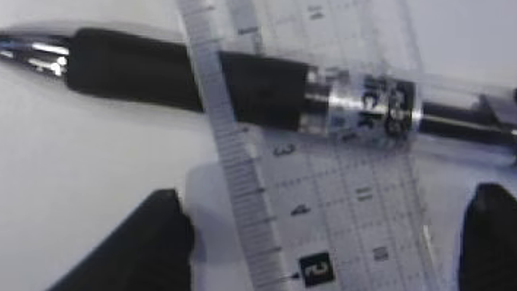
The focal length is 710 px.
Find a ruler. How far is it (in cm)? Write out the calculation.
Position in the image: (333, 231)
Edges: (234, 216), (413, 167)
Size in the image = sqrt((413 - 234)**2 + (216 - 167)**2) = 186 px
Actual size ~ 3.2 cm
Depth = focal length * actual size / size in the image = 710 * 3.2 / 186 = 12.2 cm
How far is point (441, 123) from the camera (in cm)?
11.7
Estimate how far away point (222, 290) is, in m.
0.130
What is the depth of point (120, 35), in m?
0.119
